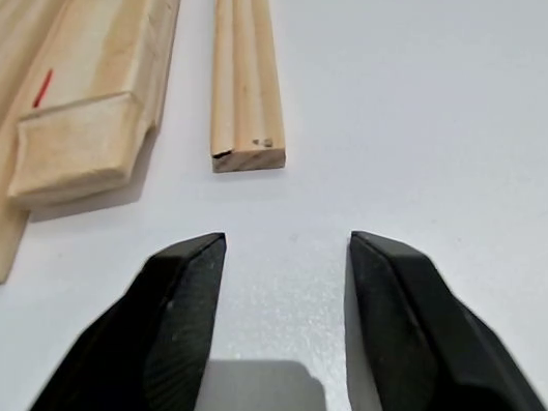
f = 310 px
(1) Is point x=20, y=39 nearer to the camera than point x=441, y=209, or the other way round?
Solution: point x=441, y=209
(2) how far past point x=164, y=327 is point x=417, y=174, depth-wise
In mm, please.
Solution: 55 millimetres
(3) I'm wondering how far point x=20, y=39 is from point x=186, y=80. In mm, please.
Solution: 79 millimetres
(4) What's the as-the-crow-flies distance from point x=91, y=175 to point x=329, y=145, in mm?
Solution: 88 millimetres
